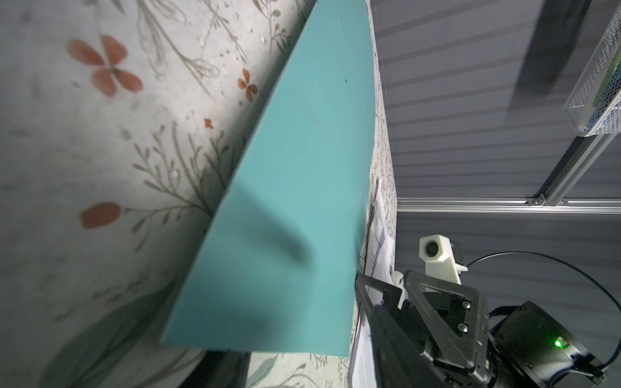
Prompt: Who is nearer to the camera, the surface at 458,113 or the surface at 456,339?
Response: The surface at 456,339.

Prompt: I'm wondering how far the surface at 84,363 is from the surface at 456,339. In inches, please.
Response: Approximately 9.4 in.

Prompt: For this image, determine the depth of the surface at 246,325. In inches, please.
Response: Approximately 3.5 in.

Prompt: Depth of the surface at 199,88 from the viewer (inches)?
Response: Approximately 3.1 in.

Prompt: Can you tell how far the surface at 458,172 is from the camera (inches)?
Response: Approximately 27.5 in.

Prompt: the depth at the surface at 84,363 (inches)?
Response: Approximately 2.0 in.

Prompt: How far away does the surface at 460,323 sit from the point where this was shot (inches)?
Response: Approximately 7.8 in.

